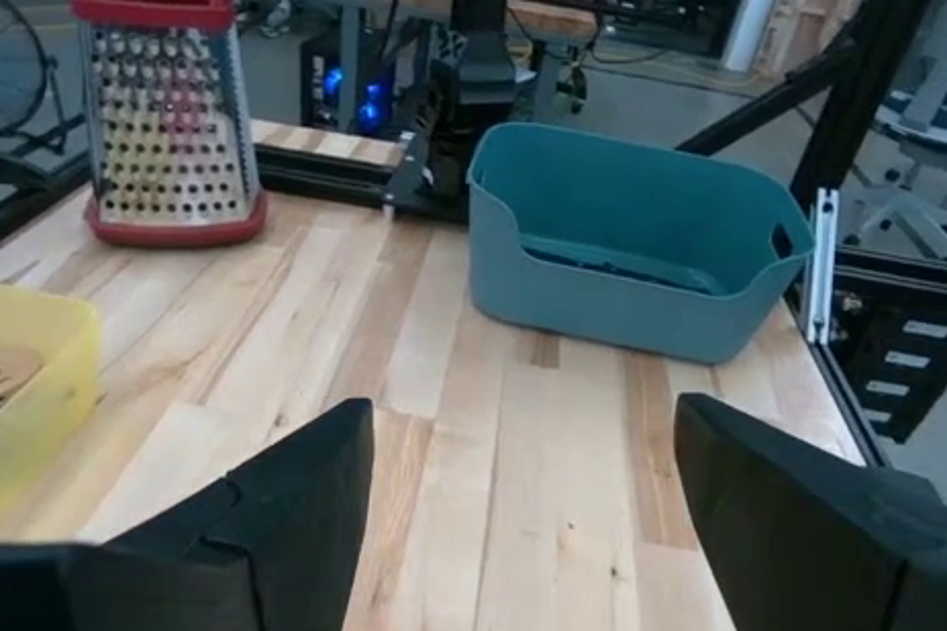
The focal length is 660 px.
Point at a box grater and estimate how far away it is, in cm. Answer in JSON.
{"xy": [176, 184], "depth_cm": 57.1}
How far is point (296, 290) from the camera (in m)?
0.574
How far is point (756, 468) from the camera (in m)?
0.082
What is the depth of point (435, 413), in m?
0.475
